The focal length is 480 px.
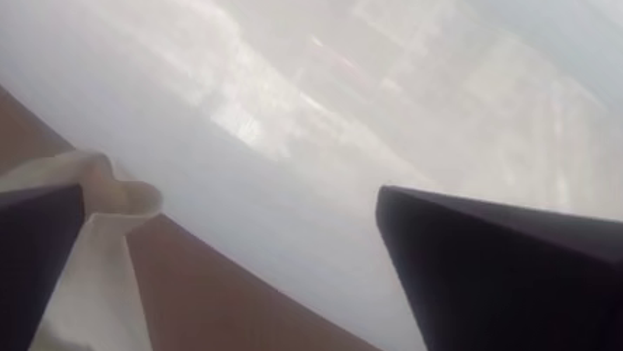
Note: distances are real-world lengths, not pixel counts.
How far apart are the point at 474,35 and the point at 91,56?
45.5 centimetres

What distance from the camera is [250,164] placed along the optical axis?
1.848ft

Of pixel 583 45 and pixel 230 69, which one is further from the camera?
pixel 230 69

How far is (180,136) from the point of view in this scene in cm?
57.8

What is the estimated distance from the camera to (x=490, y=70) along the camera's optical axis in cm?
39.6

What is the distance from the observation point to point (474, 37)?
0.384 m

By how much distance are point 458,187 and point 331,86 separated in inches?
6.52

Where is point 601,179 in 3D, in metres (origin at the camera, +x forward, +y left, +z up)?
(0.412, -0.284, -0.018)

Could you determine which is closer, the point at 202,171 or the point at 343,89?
the point at 343,89

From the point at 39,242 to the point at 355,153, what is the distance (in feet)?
1.408

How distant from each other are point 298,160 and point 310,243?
121 millimetres

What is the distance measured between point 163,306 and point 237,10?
0.303m

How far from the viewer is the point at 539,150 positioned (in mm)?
422

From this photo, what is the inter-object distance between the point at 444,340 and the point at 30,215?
8.3 centimetres

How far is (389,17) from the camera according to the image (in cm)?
40.3

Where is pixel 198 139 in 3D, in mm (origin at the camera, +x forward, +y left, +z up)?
(569, 135, 42)

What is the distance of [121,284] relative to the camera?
262mm

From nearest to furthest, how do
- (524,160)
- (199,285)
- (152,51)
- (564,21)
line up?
1. (199,285)
2. (564,21)
3. (524,160)
4. (152,51)

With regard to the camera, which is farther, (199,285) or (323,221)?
(323,221)

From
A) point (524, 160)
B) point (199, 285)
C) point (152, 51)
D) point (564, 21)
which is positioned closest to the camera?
point (199, 285)

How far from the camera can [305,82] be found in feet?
1.551

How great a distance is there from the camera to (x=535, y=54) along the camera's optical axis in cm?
37.1

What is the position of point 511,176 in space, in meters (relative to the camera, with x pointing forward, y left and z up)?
(0.449, -0.197, -0.008)
